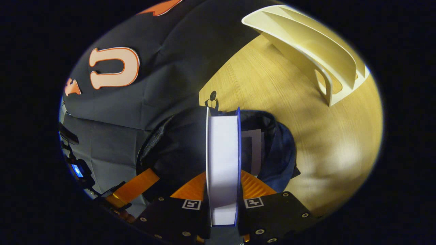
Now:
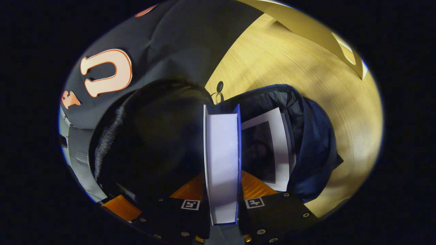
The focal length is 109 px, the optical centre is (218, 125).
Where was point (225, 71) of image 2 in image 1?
[219, 83]
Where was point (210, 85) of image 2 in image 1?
[205, 91]
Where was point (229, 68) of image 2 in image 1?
[223, 81]
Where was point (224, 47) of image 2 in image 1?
[223, 60]
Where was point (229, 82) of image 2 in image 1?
[221, 93]
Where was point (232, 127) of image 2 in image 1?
moved
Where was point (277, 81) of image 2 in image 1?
[259, 101]
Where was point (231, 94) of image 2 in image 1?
[223, 104]
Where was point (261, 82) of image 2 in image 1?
[246, 100]
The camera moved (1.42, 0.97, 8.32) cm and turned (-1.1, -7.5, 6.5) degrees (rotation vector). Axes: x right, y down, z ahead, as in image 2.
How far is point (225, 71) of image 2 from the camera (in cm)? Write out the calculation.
Same point in image 1: (219, 83)
Lens distortion: too large to triangulate
Depth ≈ 41.9 cm
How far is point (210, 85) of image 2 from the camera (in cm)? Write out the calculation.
Same point in image 1: (205, 91)
Lens distortion: too large to triangulate
Depth ≈ 55.2 cm
